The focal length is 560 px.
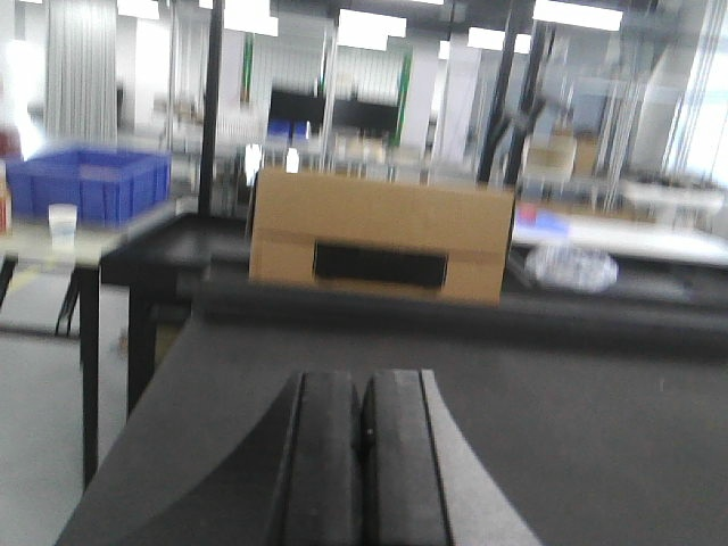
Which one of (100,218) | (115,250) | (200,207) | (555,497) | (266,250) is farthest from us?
(200,207)

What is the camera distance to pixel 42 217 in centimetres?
147.1

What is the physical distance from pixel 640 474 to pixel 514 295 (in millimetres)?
445

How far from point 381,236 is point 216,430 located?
44.9 centimetres

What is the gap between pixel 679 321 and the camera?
1058 mm

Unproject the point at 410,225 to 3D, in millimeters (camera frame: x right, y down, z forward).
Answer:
(106, -40, 995)

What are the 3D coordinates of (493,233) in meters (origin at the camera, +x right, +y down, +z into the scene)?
(0.257, -0.026, 1.013)

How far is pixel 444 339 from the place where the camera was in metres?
1.022

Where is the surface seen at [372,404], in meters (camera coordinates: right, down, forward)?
(0.004, 0.025, 0.090)

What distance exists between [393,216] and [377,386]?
0.901m

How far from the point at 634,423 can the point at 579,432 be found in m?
0.104

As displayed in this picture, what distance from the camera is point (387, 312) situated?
1.011 meters

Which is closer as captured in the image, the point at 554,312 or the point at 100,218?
the point at 554,312

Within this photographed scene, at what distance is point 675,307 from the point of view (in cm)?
127.3

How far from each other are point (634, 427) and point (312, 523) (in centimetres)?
87.7

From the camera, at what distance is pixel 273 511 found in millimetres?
67

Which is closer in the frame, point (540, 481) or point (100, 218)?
point (540, 481)

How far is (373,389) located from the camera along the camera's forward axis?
0.308ft

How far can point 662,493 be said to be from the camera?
0.674 metres

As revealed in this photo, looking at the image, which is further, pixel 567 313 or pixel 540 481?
pixel 567 313

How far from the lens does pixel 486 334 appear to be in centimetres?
102.9

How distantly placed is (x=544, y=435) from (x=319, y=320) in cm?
41.6

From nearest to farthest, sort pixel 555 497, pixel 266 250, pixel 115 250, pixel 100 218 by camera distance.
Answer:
1. pixel 555 497
2. pixel 266 250
3. pixel 115 250
4. pixel 100 218
